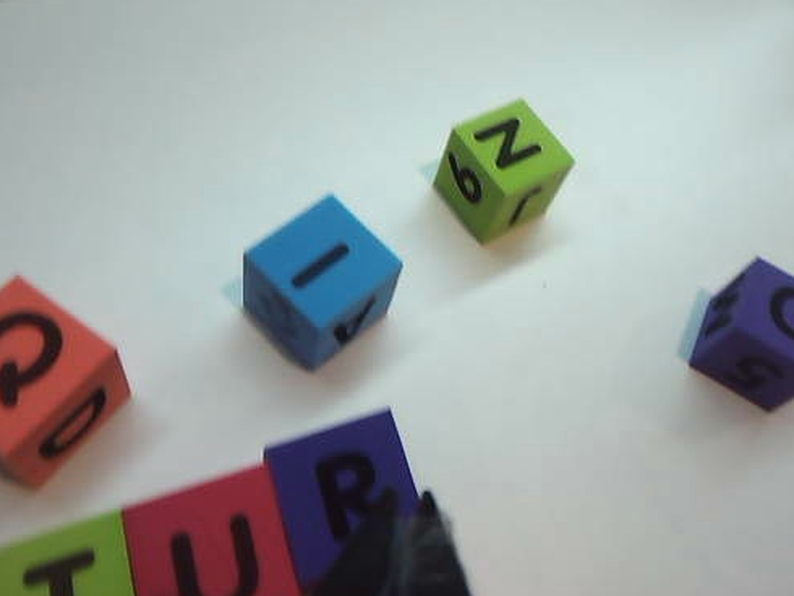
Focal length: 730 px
### If the camera were centred on the purple block @ x=764, y=344 and should pan to centre the lime green block @ x=504, y=166, which pan direction would be an error, left or right?
right

### In image coordinates where x increases rightward, what sign, positive or negative, does the horizontal displacement from the blue block @ x=321, y=279 to the lime green block @ x=504, y=166 have?
positive

### A horizontal scan of the image sees the purple block @ x=764, y=344 before the blue block @ x=321, y=279. At which edge, right or left, does the scan finish?
left

